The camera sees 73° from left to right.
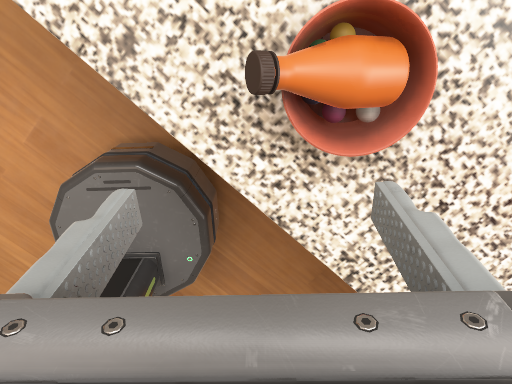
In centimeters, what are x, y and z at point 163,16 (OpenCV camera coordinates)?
(-7.7, -14.6, 28.7)

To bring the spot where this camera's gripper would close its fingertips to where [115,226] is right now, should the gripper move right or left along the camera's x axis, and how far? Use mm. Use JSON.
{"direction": "left", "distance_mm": 56}

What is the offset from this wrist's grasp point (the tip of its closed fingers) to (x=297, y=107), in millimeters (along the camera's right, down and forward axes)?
(36, -76, 126)

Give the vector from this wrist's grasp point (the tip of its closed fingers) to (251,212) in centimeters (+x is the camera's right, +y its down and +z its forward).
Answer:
(-1.7, 7.4, 118.1)

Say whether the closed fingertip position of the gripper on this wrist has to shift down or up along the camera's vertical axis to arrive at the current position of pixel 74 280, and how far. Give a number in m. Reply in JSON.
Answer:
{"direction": "down", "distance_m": 0.022}

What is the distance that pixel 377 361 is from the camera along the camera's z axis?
0.06 meters

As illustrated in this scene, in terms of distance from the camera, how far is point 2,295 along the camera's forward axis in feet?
0.30

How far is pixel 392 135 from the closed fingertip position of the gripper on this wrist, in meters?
0.17

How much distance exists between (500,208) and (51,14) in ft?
1.48

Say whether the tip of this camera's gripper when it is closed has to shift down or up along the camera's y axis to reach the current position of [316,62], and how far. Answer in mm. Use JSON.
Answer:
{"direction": "up", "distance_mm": 92}

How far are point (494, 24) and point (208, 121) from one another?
252 mm

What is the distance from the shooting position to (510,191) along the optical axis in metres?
0.34

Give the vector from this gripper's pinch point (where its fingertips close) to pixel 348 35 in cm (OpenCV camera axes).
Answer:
(6.6, -11.7, 8.1)

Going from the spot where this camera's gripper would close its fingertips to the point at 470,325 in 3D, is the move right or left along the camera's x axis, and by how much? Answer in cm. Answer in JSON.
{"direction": "right", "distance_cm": 4.2}

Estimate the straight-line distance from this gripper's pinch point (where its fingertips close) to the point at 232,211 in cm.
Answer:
118.7

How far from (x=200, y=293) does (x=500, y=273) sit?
1.29 metres

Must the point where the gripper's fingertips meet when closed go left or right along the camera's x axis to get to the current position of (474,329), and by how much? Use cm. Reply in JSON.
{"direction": "right", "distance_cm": 4.2}

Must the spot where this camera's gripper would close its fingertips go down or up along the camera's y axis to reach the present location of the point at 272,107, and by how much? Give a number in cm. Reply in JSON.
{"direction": "up", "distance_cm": 8.2}

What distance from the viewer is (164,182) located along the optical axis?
1023 mm

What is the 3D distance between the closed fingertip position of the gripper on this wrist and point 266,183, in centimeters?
18.1
